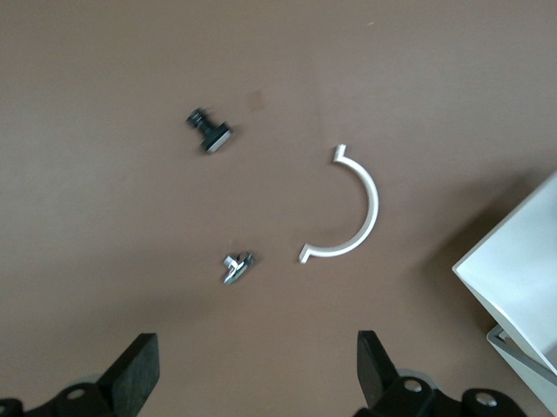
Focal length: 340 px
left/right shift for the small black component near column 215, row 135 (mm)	left: 88
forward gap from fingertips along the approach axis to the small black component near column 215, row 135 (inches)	14
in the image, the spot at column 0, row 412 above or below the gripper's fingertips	below
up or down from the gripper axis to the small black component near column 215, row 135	up
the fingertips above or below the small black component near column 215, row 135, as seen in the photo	below
